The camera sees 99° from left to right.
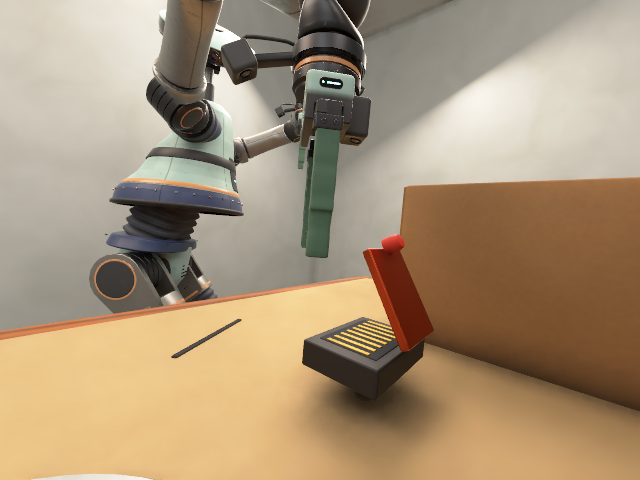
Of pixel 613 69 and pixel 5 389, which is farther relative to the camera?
pixel 613 69

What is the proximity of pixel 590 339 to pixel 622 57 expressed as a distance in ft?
7.164

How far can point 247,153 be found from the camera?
3.549 ft

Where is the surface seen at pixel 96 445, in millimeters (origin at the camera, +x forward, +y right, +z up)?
(163, -135, -124)

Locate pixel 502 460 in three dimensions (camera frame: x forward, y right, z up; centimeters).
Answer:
(17.9, 12.0, -14.5)

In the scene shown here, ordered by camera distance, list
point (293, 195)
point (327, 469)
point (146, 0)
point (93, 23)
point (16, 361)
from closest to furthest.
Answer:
point (327, 469)
point (16, 361)
point (93, 23)
point (146, 0)
point (293, 195)

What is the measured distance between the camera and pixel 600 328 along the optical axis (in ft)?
0.874

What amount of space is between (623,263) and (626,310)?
0.044m

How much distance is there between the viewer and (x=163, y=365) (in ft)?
0.846

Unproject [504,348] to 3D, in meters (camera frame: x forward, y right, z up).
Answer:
(0.314, 0.214, -0.126)

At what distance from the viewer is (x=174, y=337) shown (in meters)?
0.320

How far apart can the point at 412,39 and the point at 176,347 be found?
2.814 meters

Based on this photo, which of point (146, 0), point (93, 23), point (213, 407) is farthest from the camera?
point (146, 0)

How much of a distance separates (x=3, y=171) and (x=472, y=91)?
271.7 cm

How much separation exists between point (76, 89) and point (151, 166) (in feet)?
3.667

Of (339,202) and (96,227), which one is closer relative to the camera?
(96,227)

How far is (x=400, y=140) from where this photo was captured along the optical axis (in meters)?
2.304

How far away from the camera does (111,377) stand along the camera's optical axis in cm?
23.2

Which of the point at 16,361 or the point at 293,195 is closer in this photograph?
the point at 16,361

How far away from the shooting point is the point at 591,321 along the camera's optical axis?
270mm

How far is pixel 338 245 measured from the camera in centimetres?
267.6

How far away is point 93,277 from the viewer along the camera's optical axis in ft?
2.214

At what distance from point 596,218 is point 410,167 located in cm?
211.0
